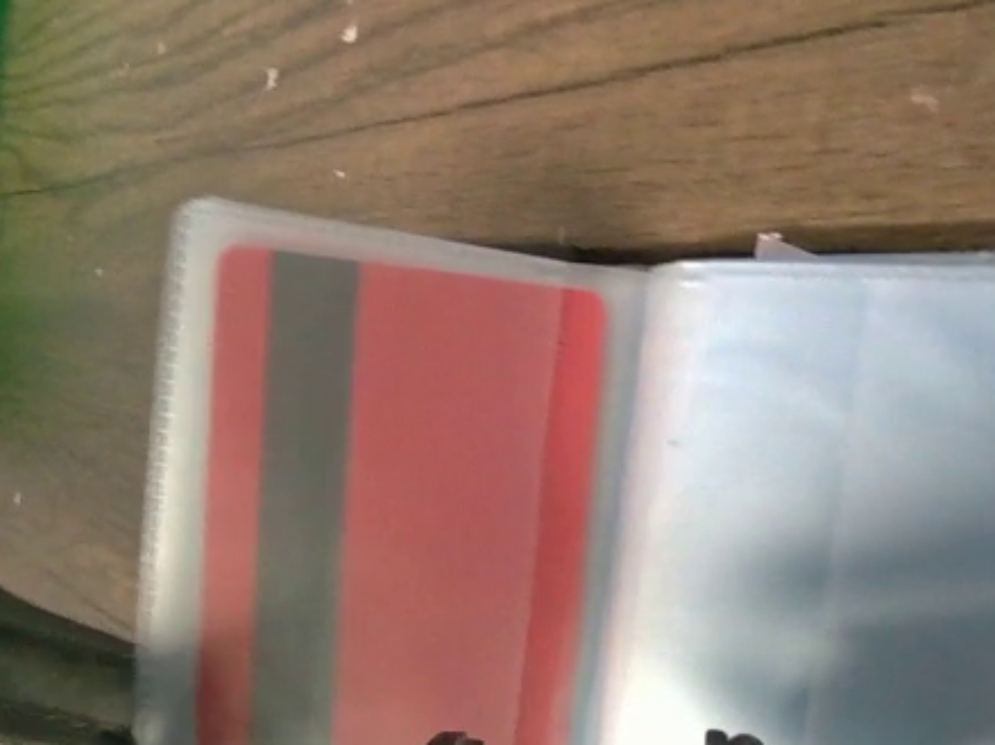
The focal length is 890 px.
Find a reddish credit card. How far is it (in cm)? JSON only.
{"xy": [400, 438], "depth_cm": 11.9}
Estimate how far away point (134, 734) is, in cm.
10.8
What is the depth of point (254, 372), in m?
0.11
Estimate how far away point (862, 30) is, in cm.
11.4
